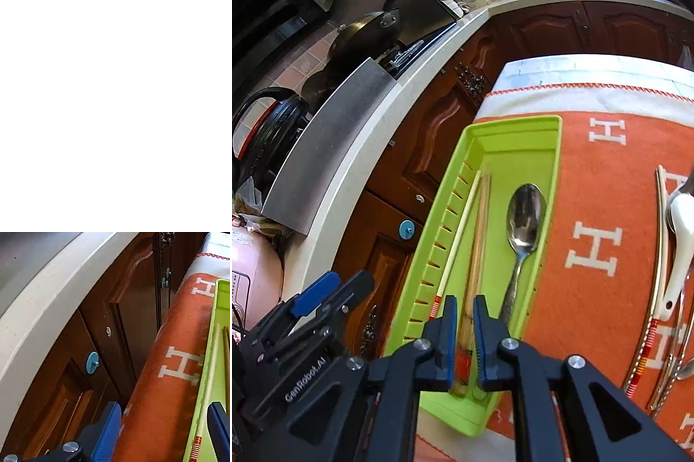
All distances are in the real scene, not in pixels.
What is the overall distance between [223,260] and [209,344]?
0.250 meters

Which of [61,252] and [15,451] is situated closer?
[15,451]

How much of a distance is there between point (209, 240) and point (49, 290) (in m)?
0.386

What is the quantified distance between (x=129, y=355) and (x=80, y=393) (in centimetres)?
19.9

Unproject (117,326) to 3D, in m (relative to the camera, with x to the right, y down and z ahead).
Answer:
(0.004, -0.039, 0.420)

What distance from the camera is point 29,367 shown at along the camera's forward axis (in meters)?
0.183

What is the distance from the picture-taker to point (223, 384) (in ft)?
0.683

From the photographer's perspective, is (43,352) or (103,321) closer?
(43,352)

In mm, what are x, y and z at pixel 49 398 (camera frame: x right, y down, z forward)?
(-88, 65, 264)

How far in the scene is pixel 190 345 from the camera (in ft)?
0.805

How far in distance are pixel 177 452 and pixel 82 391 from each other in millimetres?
211

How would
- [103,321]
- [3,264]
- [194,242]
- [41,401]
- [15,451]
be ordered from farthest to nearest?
[194,242], [103,321], [41,401], [15,451], [3,264]

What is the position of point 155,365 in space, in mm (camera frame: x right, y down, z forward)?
(47, 22, 243)

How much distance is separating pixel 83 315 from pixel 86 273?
0.072 metres

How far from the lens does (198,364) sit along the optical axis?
0.228 metres

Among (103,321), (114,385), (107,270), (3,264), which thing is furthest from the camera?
(114,385)

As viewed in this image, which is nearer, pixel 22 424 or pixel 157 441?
pixel 157 441

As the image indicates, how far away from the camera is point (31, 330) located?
17.9 centimetres

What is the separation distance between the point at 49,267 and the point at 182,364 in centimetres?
19.7

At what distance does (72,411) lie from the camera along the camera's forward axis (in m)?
0.333

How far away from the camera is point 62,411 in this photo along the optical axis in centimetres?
29.5

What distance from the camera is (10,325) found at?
0.188 m

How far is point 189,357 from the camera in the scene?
23.6cm
